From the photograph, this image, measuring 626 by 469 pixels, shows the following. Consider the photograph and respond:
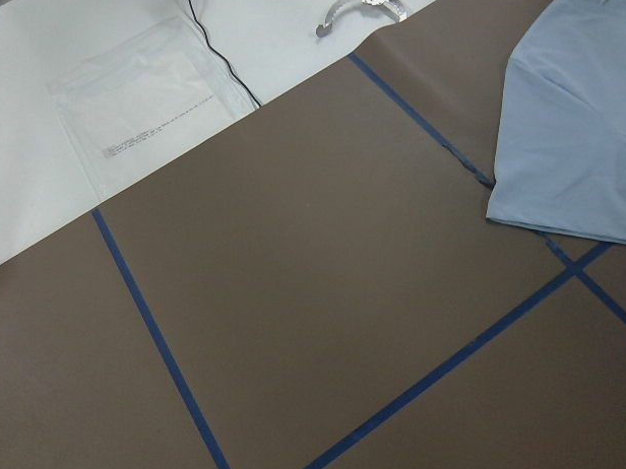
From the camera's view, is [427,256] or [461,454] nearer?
[461,454]

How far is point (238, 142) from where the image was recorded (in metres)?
0.621

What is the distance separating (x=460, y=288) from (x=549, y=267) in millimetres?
96

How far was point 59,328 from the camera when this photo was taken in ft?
1.756

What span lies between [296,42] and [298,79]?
0.288ft

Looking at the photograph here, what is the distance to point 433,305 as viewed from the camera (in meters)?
0.496

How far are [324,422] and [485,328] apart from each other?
0.610 ft

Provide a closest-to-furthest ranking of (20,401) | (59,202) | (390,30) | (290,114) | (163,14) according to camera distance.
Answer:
(20,401) < (290,114) < (390,30) < (59,202) < (163,14)

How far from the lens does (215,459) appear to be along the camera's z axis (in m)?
0.455

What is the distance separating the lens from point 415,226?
1.763 ft

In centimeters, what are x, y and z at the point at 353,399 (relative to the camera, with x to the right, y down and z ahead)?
(3.9, 16.2, 46.4)

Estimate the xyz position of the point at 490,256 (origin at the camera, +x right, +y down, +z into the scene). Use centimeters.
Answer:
(19.1, 2.4, 51.1)

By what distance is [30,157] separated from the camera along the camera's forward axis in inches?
31.32

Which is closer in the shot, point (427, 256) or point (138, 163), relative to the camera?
point (427, 256)

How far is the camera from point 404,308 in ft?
1.633

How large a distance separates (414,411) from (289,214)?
256 mm

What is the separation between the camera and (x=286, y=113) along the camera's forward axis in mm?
633

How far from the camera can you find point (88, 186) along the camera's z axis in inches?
29.69

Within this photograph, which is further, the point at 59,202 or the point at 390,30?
the point at 59,202

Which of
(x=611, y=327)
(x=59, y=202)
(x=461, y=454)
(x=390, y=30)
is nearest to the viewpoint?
(x=461, y=454)

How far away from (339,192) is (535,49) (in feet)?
1.091

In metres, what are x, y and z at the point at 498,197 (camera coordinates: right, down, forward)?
(0.211, -0.042, 0.537)

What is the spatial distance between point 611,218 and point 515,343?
0.181m
